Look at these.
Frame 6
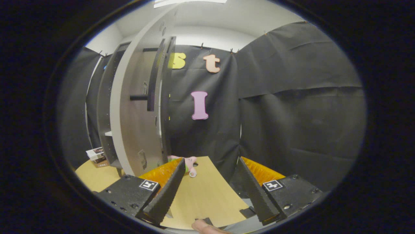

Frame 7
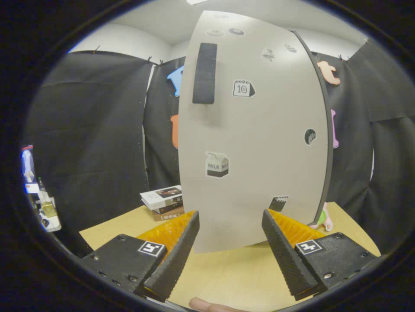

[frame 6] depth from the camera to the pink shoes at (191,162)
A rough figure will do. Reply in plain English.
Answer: The distance between the lens and the pink shoes at (191,162) is 0.70 meters.
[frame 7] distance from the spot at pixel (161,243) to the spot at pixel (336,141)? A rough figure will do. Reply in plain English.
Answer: distance from the spot at pixel (161,243) to the spot at pixel (336,141) is roughly 1.06 meters
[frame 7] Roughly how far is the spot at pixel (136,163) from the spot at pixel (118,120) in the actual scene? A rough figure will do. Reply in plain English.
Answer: The spot at pixel (118,120) lies at a distance from the spot at pixel (136,163) of about 0.43 meters.
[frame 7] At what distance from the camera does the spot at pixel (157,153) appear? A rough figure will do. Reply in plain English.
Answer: The camera sees the spot at pixel (157,153) at a depth of 1.06 meters.
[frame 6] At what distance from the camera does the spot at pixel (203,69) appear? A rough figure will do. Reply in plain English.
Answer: The photo places the spot at pixel (203,69) at a depth of 0.98 meters.
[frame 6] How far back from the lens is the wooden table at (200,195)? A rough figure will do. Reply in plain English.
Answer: The distance between the lens and the wooden table at (200,195) is 0.39 meters.
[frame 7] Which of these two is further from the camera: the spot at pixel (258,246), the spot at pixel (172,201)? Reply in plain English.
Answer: As for the spot at pixel (258,246) and the spot at pixel (172,201), the farther away is the spot at pixel (172,201).
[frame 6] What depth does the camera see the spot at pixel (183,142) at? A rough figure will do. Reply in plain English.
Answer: The range from the camera to the spot at pixel (183,142) is 1.03 meters.
